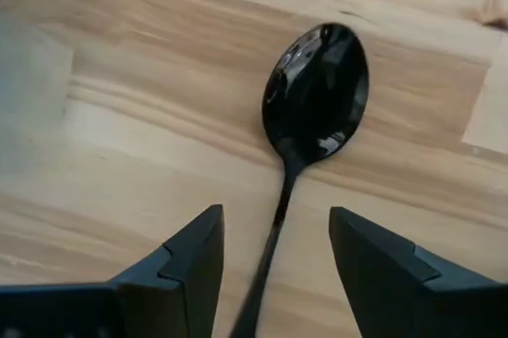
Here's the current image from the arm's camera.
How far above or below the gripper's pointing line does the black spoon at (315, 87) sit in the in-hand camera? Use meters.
0.041 m up
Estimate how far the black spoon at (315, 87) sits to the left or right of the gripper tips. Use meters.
0.013 m right
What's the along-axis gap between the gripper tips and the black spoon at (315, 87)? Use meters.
~0.030 m
